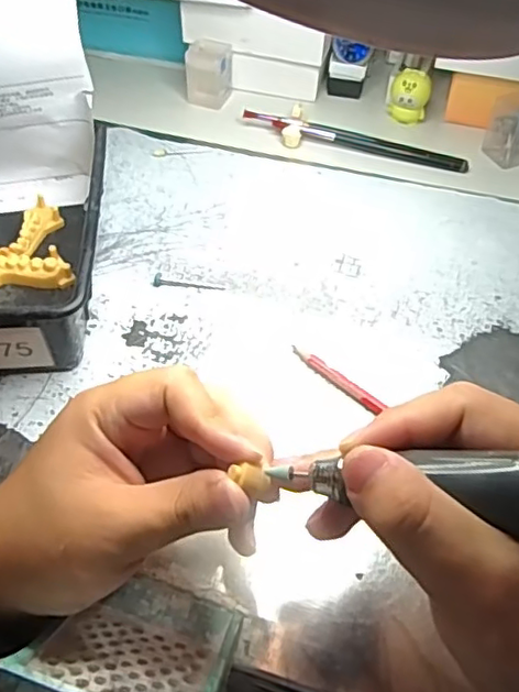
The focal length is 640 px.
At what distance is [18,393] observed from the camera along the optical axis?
0.383m

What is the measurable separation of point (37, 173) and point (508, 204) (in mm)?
364

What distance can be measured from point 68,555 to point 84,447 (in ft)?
0.130

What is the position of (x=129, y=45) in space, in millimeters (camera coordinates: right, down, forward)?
(-134, -308, 633)

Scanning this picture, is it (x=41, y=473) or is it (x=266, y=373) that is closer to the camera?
(x=41, y=473)

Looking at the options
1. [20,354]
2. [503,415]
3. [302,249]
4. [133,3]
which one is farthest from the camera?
[133,3]

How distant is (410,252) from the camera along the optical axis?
1.513 feet

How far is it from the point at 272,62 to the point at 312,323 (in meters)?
0.290

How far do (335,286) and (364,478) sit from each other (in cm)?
25.1

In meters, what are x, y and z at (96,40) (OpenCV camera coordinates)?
(-0.168, -0.314, 0.633)

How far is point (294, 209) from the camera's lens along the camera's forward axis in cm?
48.6

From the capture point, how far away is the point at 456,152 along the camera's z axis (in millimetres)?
554

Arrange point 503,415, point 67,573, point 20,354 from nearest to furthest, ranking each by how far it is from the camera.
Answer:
point 503,415 → point 67,573 → point 20,354

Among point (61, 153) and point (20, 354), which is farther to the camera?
point (61, 153)

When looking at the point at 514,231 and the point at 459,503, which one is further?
the point at 514,231

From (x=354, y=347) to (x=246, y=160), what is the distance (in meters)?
0.209

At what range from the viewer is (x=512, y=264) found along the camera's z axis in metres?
0.457

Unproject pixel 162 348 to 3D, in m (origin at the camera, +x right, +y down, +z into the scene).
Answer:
(-0.061, 0.001, 0.407)

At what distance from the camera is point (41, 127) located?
0.443 m

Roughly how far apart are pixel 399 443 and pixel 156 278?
0.840 feet

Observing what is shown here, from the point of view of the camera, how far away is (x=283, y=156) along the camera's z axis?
21.34 inches

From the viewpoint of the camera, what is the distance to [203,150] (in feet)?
1.764

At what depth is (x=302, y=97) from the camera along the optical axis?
0.584 metres
